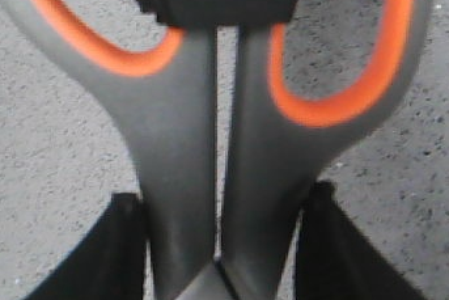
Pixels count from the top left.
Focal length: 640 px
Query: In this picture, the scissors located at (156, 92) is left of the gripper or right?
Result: left
